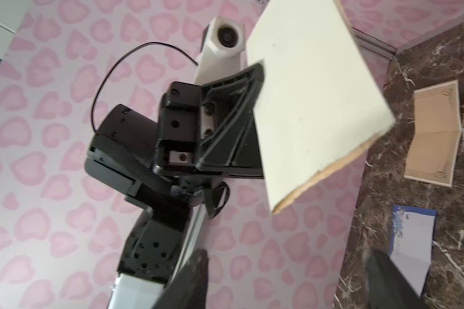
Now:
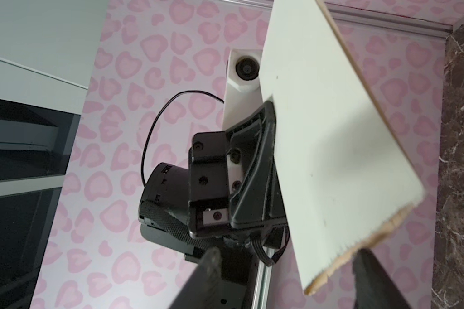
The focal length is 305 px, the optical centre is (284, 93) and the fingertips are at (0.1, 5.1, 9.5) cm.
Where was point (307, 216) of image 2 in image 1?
[288, 150]
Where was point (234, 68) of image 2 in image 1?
[216, 32]
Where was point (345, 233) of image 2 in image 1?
[326, 156]
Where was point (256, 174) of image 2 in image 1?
[233, 123]
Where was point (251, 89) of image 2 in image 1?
[227, 55]
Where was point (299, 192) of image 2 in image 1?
[283, 134]
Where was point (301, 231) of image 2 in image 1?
[274, 161]
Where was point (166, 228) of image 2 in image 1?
[119, 163]
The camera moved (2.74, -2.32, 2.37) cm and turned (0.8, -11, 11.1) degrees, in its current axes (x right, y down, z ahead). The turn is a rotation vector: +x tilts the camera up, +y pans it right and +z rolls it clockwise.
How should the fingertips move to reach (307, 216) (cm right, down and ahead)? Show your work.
Match in image 1: (288, 150)
Lens distortion: small
With the camera's turn undone = (288, 150) rotated by (-0.8, 11, -11.1) degrees = (359, 148)
Shift in y = 148 - 216 = -68 px
Pixels from centre = 148 - 93 = 55 px
Depth = (focal length * move down - pixels from centre * move ahead) / shift = (305 * (-2.32) - 55 * 2.37) / (-68) = (-707.6 - 130.35) / (-68) = -837.95 / (-68) = 12.3 cm
Right of the camera ~ 0.9 cm
Down from the camera ~ 4.6 cm
From the fingertips = (right, down, depth) - fingertips = (0.9, 4.6, 12.3) - (0.1, 5.1, 9.5) = (0.8, -0.5, 2.8) cm
Between the fingers? no
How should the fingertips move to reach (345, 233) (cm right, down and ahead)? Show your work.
Match in image 1: (326, 156)
Lens distortion: small
With the camera's turn undone = (326, 156) rotated by (-0.8, 11, -11.1) degrees = (401, 148)
Shift in y = 148 - 233 = -85 px
Pixels from centre = 148 - 93 = 55 px
Depth = (focal length * move down - pixels from centre * move ahead) / shift = (305 * (-2.32) - 55 * 2.37) / (-85) = (-707.6 - 130.35) / (-85) = -837.95 / (-85) = 9.9 cm
Right of the camera ~ 2.0 cm
Down from the camera ~ 4.2 cm
From the fingertips = (right, down, depth) - fingertips = (2.0, 4.2, 9.9) - (0.1, 5.1, 9.5) = (1.9, -0.9, 0.4) cm
Between the fingers? maybe
